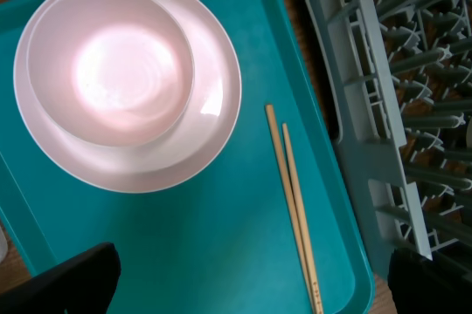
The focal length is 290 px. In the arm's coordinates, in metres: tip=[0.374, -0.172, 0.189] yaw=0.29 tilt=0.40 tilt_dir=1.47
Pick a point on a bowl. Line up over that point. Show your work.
Bowl: at (111, 61)
Going straight down, the gripper lands at: (224, 175)
Gap right in the image ≈ -0.100 m
Gap up in the image ≈ 0.105 m
Image right, in the arm's axes = (cos(yaw), sin(yaw)) = (cos(0.29), sin(0.29)) = (0.958, 0.286)
Image up, in the arm's axes = (-sin(yaw), cos(yaw)) = (-0.286, 0.958)
Move = gap right × image right + gap up × image up = -0.100 × (0.958, 0.286) + 0.105 × (-0.286, 0.958) = (-0.126, 0.072) m
Target = tip + move = (0.374, -0.172) + (-0.126, 0.072) = (0.248, -0.100) m
Distance to move = √((-0.126)² + 0.072²) = 0.145 m
Already lined up (within 0.02 m)? 0.145 ≥ 0.02, so no
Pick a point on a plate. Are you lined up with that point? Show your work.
Plate: at (142, 169)
Going straight down, the gripper lands at: (224, 175)
Gap right in the image ≈ -0.076 m
Gap up in the image ≈ 0.007 m
Image right, in the arm's axes = (cos(yaw), sin(yaw)) = (cos(0.29), sin(0.29)) = (0.958, 0.286)
Image up, in the arm's axes = (-sin(yaw), cos(yaw)) = (-0.286, 0.958)
Move = gap right × image right + gap up × image up = -0.076 × (0.958, 0.286) + 0.007 × (-0.286, 0.958) = (-0.075, -0.015) m
Target = tip + move = (0.374, -0.172) + (-0.075, -0.015) = (0.299, -0.187) m
Distance to move = √((-0.075)² + (-0.015)²) = 0.076 m
Lined up (within 0.02 m)? 0.076 ≥ 0.02, so no
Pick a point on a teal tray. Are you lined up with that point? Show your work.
Teal tray: at (200, 235)
Going straight down, the gripper lands at: (224, 175)
Gap right in the image ≈ -0.023 m
Gap up in the image ≈ -0.061 m
Image right, in the arm's axes = (cos(yaw), sin(yaw)) = (cos(0.29), sin(0.29)) = (0.958, 0.286)
Image up, in the arm's axes = (-sin(yaw), cos(yaw)) = (-0.286, 0.958)
Move = gap right × image right + gap up × image up = -0.023 × (0.958, 0.286) + (-0.061) × (-0.286, 0.958) = (-0.005, -0.065) m
Target = tip + move = (0.374, -0.172) + (-0.005, -0.065) = (0.369, -0.237) m
Distance to move = √((-0.005)² + (-0.065)²) = 0.065 m
Lined up (within 0.02 m)? 0.065 ≥ 0.02, so no
